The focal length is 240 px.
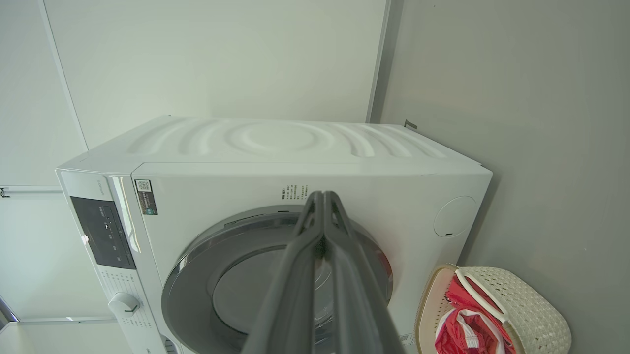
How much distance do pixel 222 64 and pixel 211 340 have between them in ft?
2.986

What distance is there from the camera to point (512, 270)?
49.3 centimetres

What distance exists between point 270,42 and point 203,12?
24.4cm

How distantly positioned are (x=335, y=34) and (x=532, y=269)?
0.940m

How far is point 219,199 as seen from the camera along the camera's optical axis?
17.47 inches

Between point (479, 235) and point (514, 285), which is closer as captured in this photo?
point (514, 285)

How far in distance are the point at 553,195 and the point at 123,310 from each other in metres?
0.914

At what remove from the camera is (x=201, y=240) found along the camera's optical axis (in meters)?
0.453

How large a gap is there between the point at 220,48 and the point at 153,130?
43.3 centimetres

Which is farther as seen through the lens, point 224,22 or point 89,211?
point 224,22

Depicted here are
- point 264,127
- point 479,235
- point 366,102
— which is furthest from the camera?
point 366,102

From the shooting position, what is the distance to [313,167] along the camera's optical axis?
0.464 meters

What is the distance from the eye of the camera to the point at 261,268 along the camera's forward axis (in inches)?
20.97

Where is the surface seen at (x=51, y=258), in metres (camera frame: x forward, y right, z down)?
(0.985, -1.142, 0.276)

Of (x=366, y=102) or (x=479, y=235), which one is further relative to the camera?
(x=366, y=102)

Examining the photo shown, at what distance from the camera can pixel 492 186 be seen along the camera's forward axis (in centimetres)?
55.2

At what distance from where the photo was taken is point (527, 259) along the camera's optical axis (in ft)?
1.518

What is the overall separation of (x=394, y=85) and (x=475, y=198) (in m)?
0.724

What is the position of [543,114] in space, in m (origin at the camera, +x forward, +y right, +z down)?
(0.443, 0.440, -0.156)

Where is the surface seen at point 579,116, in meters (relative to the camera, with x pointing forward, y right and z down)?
(0.381, 0.447, -0.133)

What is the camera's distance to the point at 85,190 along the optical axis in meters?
0.426

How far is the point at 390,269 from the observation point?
525mm

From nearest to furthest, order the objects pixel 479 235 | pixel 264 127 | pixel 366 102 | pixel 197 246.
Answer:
1. pixel 197 246
2. pixel 479 235
3. pixel 264 127
4. pixel 366 102
